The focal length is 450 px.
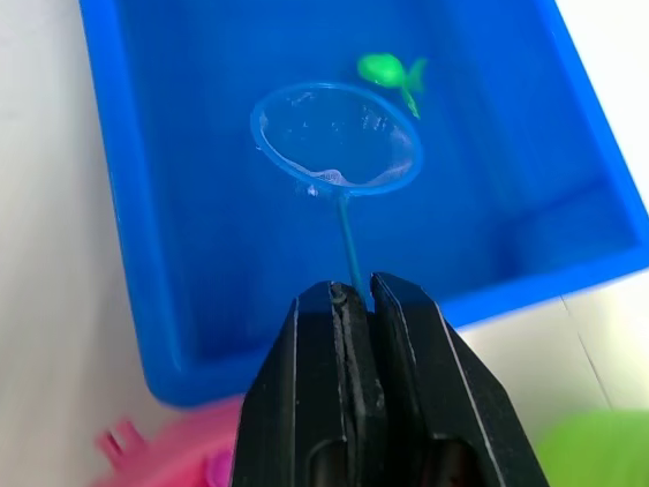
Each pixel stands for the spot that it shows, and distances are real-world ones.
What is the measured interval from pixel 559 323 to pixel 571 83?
134mm

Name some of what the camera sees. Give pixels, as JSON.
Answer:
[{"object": "net", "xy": [338, 139]}]

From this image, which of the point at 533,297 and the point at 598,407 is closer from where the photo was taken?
the point at 533,297

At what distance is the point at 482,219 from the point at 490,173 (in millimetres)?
26

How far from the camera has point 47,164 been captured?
20.1cm

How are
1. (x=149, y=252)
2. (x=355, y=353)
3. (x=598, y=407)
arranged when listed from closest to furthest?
(x=355, y=353) < (x=149, y=252) < (x=598, y=407)

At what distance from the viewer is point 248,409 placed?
0.061 metres

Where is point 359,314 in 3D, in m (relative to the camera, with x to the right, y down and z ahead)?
(0.006, 0.012, 0.076)

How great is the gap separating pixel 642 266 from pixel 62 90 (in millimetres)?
268

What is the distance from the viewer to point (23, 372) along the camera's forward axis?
0.590ft

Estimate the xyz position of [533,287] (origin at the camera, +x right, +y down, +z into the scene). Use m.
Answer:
(0.079, 0.017, 0.171)

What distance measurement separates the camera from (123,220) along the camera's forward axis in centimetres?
13.4

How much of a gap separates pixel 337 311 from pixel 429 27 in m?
0.228

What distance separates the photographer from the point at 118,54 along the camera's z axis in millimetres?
143

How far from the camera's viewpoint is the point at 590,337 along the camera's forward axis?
265 millimetres

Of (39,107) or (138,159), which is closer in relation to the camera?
(138,159)

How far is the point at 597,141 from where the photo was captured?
20.1 centimetres

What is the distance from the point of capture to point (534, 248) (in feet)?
0.766
